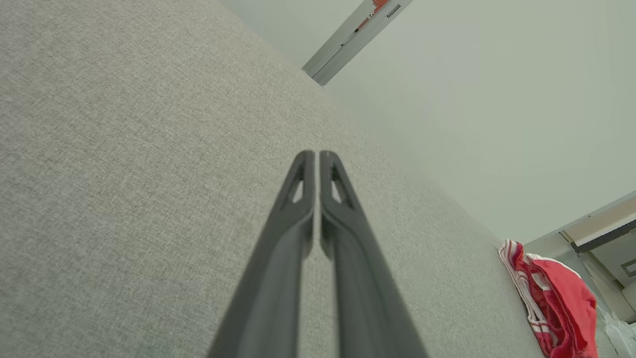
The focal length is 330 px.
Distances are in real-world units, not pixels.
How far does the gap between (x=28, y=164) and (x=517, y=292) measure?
2.087ft

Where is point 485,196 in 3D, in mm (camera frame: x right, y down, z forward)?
(523, 52, 1043)

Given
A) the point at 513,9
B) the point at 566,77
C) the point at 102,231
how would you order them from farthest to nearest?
the point at 566,77, the point at 513,9, the point at 102,231

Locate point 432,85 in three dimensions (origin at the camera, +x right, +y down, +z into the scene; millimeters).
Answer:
(285, -232, 799)

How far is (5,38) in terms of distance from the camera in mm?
177

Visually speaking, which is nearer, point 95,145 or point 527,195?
point 95,145

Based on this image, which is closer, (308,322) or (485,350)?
(308,322)

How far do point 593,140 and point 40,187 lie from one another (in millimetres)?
1155

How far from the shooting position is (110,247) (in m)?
0.169

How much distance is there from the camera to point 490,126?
0.870 m

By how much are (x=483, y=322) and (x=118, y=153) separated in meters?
0.409

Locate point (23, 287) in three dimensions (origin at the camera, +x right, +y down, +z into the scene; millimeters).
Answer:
(-130, 48, 139)

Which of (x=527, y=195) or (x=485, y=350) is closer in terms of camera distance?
(x=485, y=350)

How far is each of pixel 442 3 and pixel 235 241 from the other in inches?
27.27

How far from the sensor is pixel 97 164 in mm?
181

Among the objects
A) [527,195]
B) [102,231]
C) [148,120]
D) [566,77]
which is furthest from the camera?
[527,195]

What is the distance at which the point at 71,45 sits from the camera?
206 millimetres

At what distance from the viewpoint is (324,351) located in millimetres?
227

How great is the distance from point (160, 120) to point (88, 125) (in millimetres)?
46

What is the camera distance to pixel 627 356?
2.398 m

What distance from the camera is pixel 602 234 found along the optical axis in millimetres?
3494

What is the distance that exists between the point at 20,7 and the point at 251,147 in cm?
18.7

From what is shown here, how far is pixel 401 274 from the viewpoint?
32.6 cm
